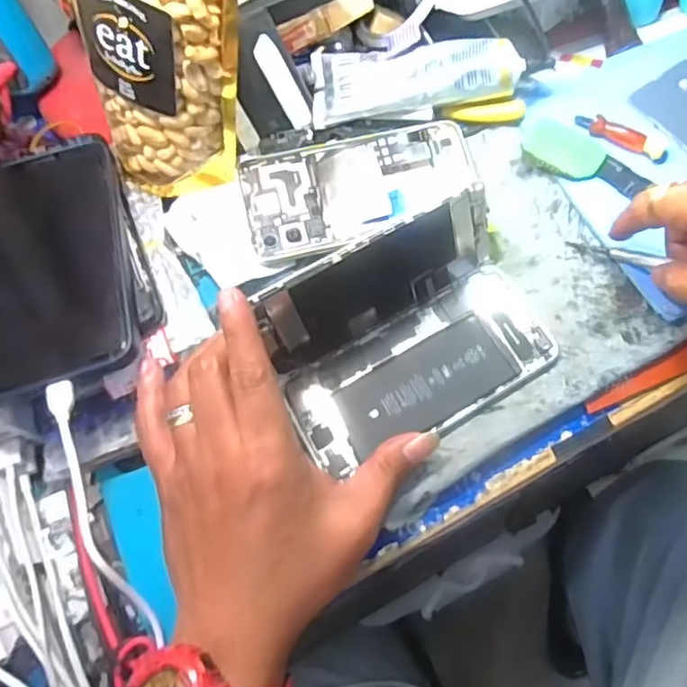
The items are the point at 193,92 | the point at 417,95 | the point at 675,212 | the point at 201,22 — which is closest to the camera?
the point at 675,212

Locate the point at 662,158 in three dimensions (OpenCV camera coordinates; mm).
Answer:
(225, -131, 412)

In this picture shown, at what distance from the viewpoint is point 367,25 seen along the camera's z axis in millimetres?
465

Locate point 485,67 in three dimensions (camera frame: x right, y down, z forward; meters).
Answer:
(0.098, -0.190, 0.414)

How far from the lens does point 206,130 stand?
15.93 inches

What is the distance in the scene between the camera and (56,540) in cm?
39.1

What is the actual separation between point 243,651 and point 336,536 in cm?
6.2

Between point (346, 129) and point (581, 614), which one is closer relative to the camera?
point (346, 129)

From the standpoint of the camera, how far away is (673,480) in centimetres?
57.0

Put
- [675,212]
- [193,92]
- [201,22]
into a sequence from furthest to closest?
[193,92] → [201,22] → [675,212]

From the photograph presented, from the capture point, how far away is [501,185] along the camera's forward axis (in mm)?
429

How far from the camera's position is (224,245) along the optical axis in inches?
16.77

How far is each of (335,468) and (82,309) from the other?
0.632 ft

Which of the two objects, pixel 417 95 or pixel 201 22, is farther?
pixel 417 95

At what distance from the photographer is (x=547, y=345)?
1.240ft

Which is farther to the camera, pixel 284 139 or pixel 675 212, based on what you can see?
pixel 284 139

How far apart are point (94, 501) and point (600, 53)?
462 millimetres

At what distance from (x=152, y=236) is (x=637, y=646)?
1.686ft

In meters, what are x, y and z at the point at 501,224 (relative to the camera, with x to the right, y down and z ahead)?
(0.109, -0.082, 0.420)

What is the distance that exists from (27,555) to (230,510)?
0.127m

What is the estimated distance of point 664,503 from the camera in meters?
0.564

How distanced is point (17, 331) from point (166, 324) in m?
0.076

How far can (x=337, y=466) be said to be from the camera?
0.373 m
